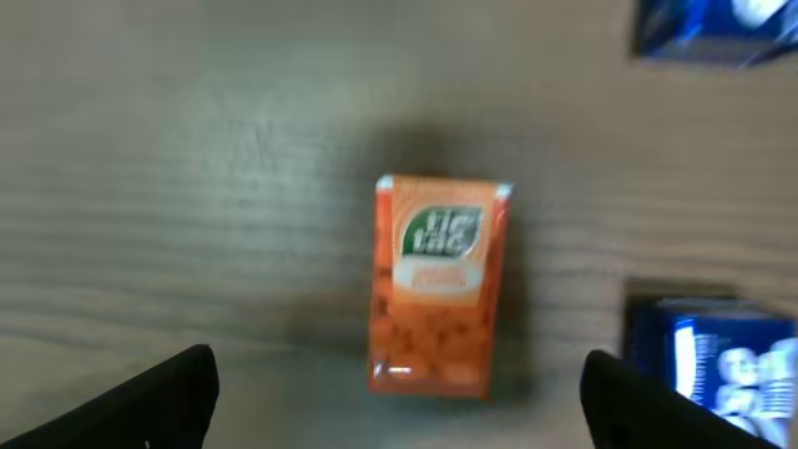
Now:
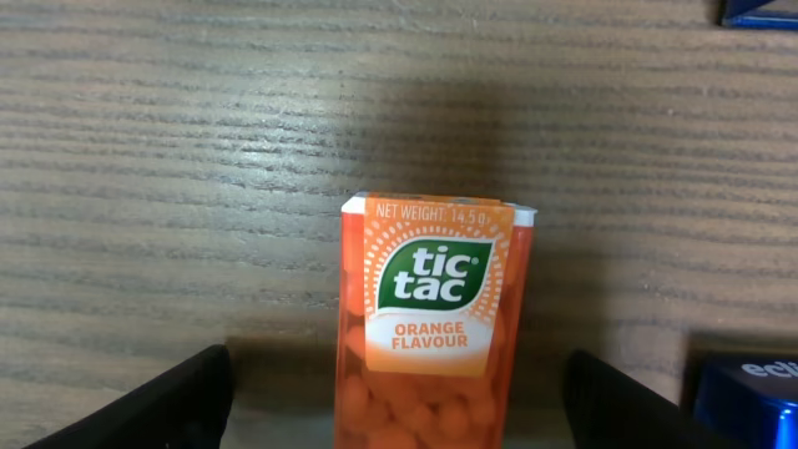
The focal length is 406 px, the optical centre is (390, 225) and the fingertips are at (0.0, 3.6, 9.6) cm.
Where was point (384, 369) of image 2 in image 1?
[407, 302]
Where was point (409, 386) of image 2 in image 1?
[425, 313]
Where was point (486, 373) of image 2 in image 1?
[479, 304]
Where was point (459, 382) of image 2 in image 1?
[460, 310]
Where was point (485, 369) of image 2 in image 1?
[478, 301]
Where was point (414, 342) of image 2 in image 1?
[428, 281]
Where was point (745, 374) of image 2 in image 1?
[661, 304]
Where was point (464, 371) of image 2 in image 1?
[463, 302]
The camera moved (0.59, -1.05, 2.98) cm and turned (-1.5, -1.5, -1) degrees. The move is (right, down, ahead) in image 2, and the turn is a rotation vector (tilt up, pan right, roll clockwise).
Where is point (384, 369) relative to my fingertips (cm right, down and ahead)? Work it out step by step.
Match in image 1: (407, 302)
Lens distortion: small
Without the rotation = (407, 302) rotated by (1.5, 1.5, 1) degrees = (416, 292)
Shift in y = 292 - 369 = -77 px
Pixels from centre = 292 - 225 = 67 px
Depth = (focal length × move down - pixels from centre × move ahead) / shift = (406 × (-1.05) - 67 × 2.98) / (-77) = (-426.3 - 199.66) / (-77) = -625.96 / (-77) = 8.1 cm
Right of the camera = (x - centre x) × depth / focal length = (384 - 390) × 8.1 / 406 = -0.1 cm
Down from the camera = (y - centre y) × depth / focal length = (369 - 225) × 8.1 / 406 = 2.9 cm
Offset = (right, down, depth) - fingertips = (-0.1, 2.9, 8.1) - (0.0, 3.6, 9.6) = (-0.1, -0.7, -1.5) cm
Between the fingers? maybe
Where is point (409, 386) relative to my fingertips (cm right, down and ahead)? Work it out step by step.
Match in image 1: (425, 313)
Lens distortion: small
Without the rotation = (425, 313) rotated by (1.5, 1.5, 1) degrees = (434, 303)
Shift in y = 303 - 386 = -83 px
Pixels from centre = 303 - 225 = 78 px
Depth = (focal length × move down - pixels from centre × move ahead) / shift = (406 × (-1.05) - 78 × 2.98) / (-83) = (-426.3 - 232.44) / (-83) = -658.74 / (-83) = 7.9 cm
Right of the camera = (x - centre x) × depth / focal length = (409 - 390) × 7.9 / 406 = 0.4 cm
Down from the camera = (y - centre y) × depth / focal length = (386 - 225) × 7.9 / 406 = 3.1 cm
Offset = (right, down, depth) - fingertips = (0.4, 3.1, 7.9) - (0.0, 3.6, 9.6) = (0.4, -0.5, -1.7) cm
Between the fingers? maybe
